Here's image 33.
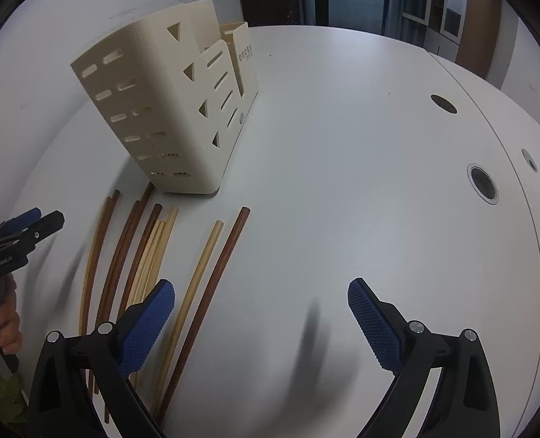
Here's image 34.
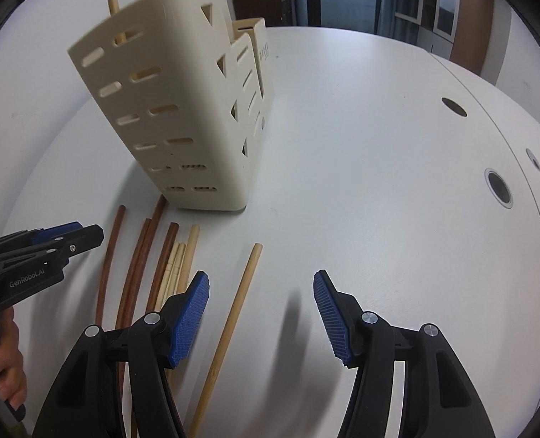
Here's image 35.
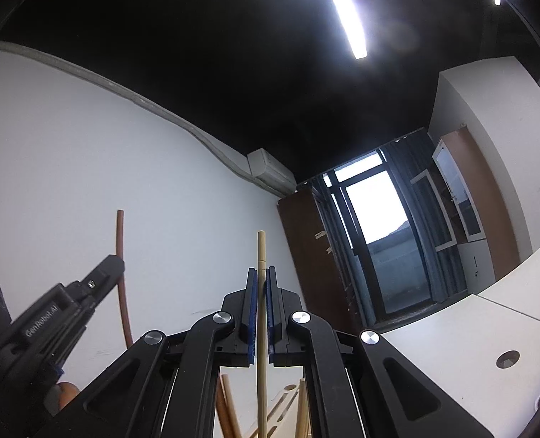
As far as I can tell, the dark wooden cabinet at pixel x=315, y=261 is two hundred twenty centimetres from the camera.
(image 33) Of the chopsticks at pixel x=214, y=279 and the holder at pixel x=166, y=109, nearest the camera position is the holder.
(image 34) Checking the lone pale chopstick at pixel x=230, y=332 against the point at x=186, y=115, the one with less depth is the point at x=186, y=115.
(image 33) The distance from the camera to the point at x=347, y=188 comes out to eighteen centimetres.
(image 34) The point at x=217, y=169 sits thirteen centimetres from the camera.
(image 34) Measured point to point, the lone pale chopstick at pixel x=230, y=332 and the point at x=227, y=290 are three centimetres apart.
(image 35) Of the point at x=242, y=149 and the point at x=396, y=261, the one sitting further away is the point at x=396, y=261.
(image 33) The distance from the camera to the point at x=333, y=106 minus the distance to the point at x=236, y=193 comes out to five centimetres.
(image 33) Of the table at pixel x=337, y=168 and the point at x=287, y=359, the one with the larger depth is the table at pixel x=337, y=168.
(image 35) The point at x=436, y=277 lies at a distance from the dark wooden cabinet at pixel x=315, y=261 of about one hundred seventy-seven centimetres.
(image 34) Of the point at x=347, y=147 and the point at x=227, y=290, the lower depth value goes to the point at x=227, y=290.
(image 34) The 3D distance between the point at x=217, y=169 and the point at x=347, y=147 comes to thirteen centimetres.
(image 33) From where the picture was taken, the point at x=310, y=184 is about nineteen centimetres away.
